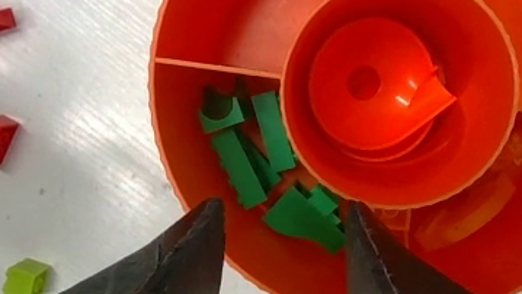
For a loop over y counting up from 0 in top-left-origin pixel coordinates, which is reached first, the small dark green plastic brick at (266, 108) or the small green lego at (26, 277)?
The small dark green plastic brick
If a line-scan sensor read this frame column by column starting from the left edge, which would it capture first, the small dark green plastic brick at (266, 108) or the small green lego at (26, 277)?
The small green lego
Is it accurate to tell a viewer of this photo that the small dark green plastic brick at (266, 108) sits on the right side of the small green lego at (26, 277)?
Yes
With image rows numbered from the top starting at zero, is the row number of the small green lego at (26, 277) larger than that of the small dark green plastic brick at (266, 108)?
Yes
